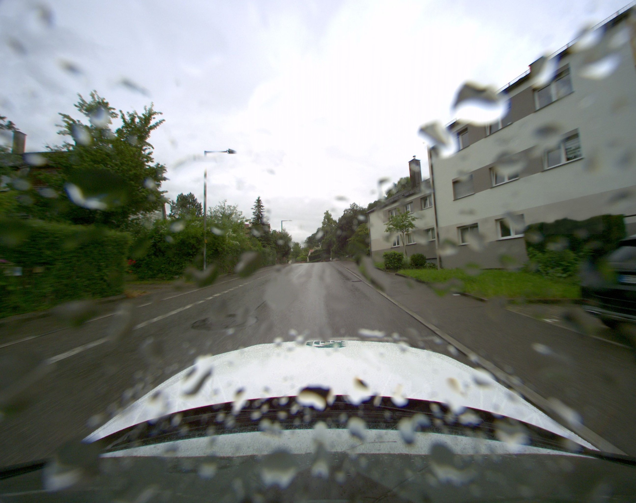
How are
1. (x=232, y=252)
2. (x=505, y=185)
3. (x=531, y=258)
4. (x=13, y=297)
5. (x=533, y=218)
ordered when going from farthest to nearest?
(x=232, y=252) → (x=505, y=185) → (x=533, y=218) → (x=531, y=258) → (x=13, y=297)

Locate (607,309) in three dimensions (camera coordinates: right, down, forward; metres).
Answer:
(4.08, 0.84, 3.40)

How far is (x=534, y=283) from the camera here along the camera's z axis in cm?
700

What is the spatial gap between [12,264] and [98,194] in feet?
31.1

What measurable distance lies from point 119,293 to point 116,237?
6.26 feet

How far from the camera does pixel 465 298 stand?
260 inches

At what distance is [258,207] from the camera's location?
33418 millimetres

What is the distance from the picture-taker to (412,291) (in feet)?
27.0

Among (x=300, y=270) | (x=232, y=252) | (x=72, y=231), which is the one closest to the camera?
(x=72, y=231)

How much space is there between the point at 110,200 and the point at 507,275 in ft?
63.8

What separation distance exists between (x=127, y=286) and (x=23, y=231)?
348cm

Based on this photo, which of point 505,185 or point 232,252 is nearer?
point 505,185

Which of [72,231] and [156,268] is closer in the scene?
[72,231]

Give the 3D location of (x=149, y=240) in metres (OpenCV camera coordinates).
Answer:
(-9.91, -0.55, 13.66)

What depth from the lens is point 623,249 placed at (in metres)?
3.29

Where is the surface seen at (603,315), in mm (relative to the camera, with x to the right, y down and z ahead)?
(4071, 932, 3440)

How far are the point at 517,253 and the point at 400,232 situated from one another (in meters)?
12.0

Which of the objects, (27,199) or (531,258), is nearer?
(531,258)

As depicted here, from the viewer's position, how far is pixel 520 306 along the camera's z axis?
565 cm

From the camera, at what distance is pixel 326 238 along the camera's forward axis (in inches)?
2885

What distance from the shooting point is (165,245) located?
1355 centimetres

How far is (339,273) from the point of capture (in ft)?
54.3

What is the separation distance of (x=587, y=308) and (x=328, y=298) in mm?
5705
